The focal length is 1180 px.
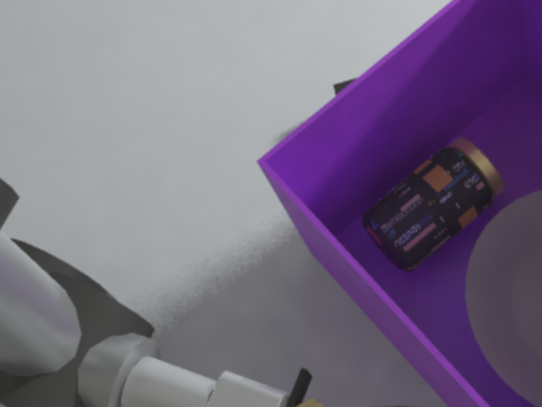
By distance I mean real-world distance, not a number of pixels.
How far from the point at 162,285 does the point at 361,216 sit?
22.0cm

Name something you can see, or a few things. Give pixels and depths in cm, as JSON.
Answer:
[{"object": "jar", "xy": [433, 204], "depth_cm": 112.2}]

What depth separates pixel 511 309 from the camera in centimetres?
108.2

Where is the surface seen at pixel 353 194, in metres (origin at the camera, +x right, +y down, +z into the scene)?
(0.081, -0.009, 1.169)

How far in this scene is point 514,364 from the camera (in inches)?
41.43

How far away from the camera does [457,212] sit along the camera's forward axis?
3.702 feet

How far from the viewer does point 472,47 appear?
1.111 metres

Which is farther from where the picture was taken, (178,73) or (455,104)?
(178,73)

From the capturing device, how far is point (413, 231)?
3.675 feet

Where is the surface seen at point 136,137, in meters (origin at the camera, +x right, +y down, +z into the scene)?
(-0.150, -0.074, 1.322)

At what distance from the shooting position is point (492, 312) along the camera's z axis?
1071 mm

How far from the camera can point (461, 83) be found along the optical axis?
1150 mm

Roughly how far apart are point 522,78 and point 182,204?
0.383 m

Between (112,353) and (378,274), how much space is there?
0.313 m

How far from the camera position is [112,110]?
1.344 metres

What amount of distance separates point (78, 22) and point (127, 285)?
1.146 feet
